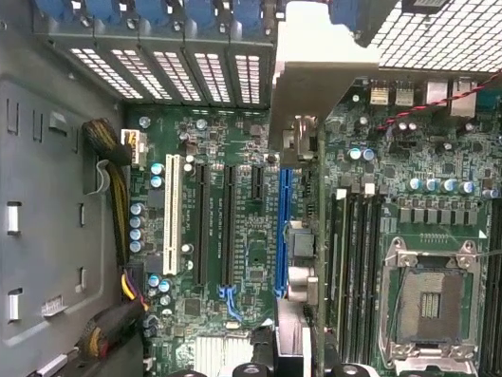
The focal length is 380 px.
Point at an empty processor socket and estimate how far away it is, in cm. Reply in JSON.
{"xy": [433, 304], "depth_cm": 28.6}
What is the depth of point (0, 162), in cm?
14.9
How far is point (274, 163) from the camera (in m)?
0.28
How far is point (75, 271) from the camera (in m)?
0.21
